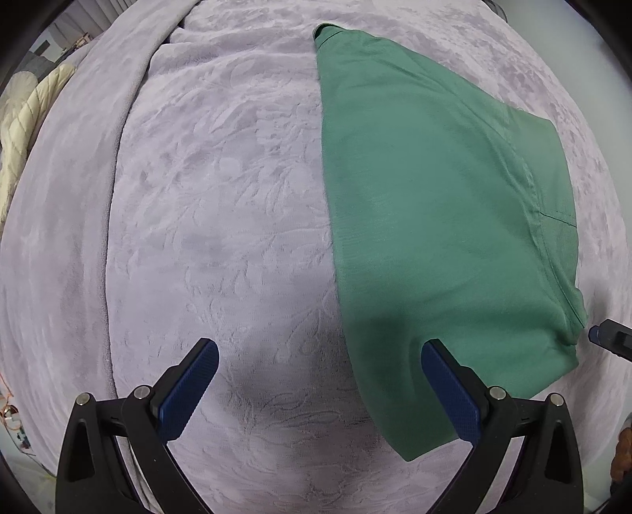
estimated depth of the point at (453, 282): 14cm
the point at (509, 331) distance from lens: 14cm
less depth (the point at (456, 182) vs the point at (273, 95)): The point at (456, 182)
